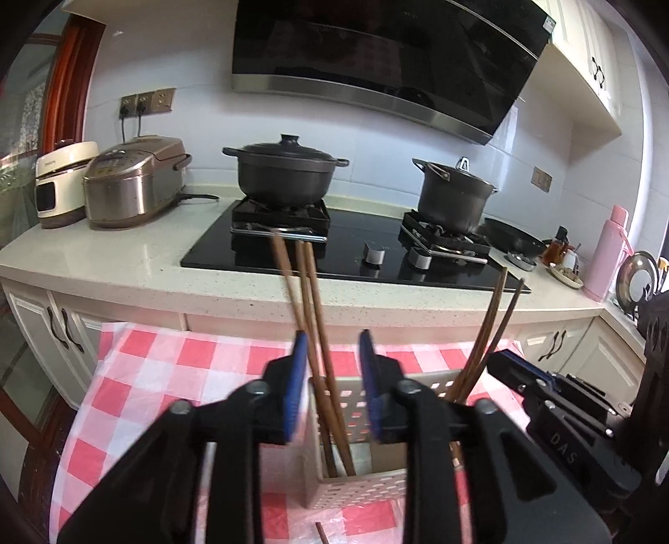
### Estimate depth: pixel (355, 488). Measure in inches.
Around 5.3 inches.

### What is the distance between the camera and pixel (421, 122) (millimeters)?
Around 737 millimeters.

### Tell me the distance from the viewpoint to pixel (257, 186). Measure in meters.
Around 0.506 meters.

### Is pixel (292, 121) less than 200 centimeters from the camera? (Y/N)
Y.

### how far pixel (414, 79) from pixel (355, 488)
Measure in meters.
Around 0.888 meters.

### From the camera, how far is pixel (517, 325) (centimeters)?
Around 49.4 centimeters.

